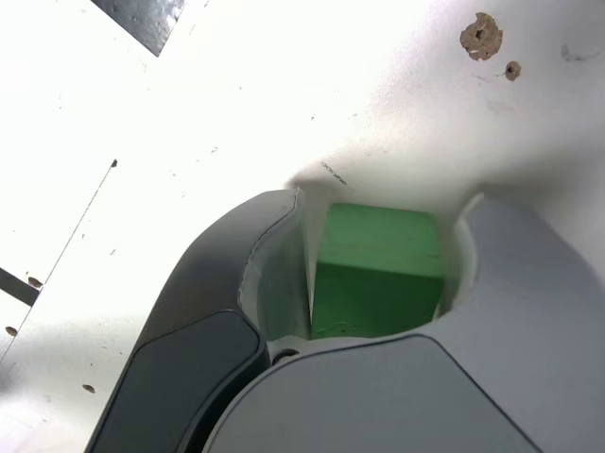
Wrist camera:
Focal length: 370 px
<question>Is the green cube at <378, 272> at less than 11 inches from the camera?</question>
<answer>Yes.</answer>
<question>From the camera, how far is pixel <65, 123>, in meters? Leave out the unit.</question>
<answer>0.154</answer>
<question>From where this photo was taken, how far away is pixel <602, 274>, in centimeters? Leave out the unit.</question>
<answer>14.5</answer>
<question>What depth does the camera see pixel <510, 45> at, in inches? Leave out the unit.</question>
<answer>4.3</answer>
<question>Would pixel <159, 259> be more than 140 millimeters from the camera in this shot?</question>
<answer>Yes.</answer>
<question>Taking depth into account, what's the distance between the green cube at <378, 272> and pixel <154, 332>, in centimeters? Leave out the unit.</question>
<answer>7.1</answer>
